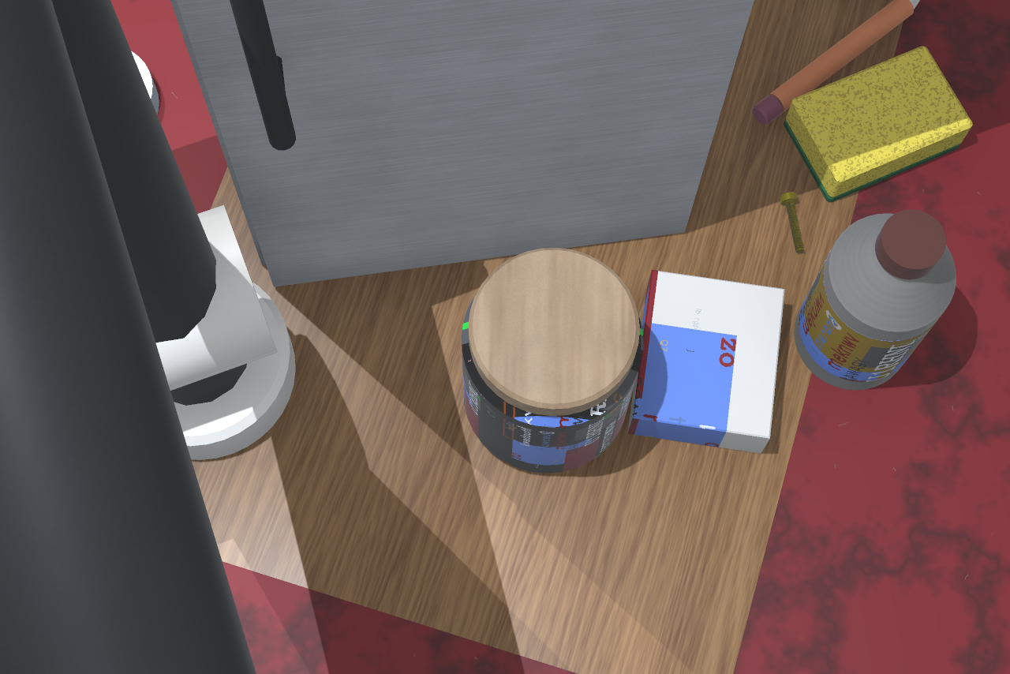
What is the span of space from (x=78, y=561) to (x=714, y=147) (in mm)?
635

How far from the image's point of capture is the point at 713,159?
904mm

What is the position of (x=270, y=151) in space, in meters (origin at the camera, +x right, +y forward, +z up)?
(-0.105, 0.722, 0.083)

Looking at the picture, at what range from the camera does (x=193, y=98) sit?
91.3 cm

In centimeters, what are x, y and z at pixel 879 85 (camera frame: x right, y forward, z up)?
(20.7, 88.8, 13.9)

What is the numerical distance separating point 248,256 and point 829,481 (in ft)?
1.099

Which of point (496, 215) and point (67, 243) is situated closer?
point (67, 243)

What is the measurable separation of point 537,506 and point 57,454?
1.730 feet

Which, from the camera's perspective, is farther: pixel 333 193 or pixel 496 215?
pixel 496 215

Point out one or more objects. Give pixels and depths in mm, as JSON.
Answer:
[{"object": "bottle", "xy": [875, 299], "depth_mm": 765}, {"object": "box", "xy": [708, 361], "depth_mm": 832}]

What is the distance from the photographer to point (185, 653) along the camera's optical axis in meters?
0.333

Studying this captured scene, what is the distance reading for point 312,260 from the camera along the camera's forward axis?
0.846 metres

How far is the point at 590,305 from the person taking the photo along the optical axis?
0.755m

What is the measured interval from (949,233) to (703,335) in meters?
0.163

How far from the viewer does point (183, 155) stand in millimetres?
901

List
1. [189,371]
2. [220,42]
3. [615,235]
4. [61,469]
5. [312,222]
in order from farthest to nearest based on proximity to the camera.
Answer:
[615,235] > [312,222] > [189,371] > [220,42] > [61,469]

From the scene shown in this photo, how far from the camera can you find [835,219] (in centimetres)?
89.3

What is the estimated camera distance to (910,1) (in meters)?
0.926
